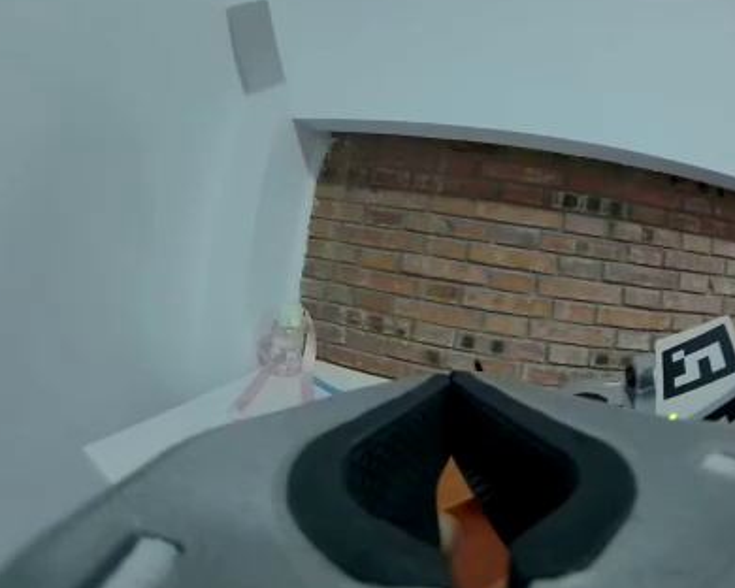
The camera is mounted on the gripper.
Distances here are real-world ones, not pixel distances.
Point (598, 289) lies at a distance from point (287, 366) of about 84.7 cm.
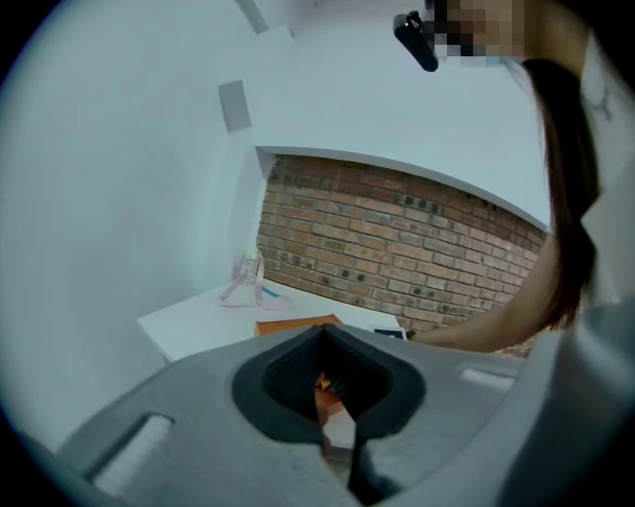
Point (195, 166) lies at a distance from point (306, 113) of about 54.7 cm.
